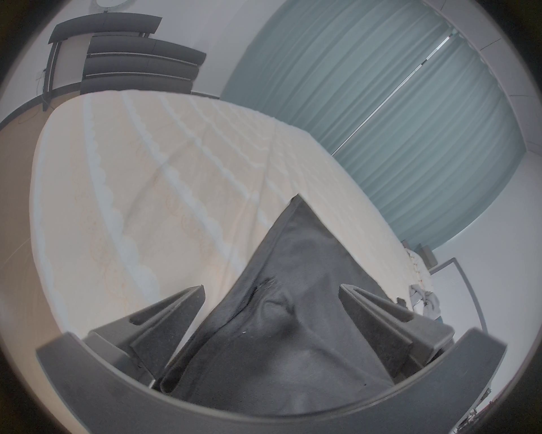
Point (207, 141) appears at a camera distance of 0.223 meters.
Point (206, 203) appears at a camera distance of 0.152 meters.
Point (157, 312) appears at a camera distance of 0.052 meters.
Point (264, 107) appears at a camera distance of 1.492 meters.
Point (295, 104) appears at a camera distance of 1.327 meters.
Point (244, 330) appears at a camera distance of 0.092 meters.
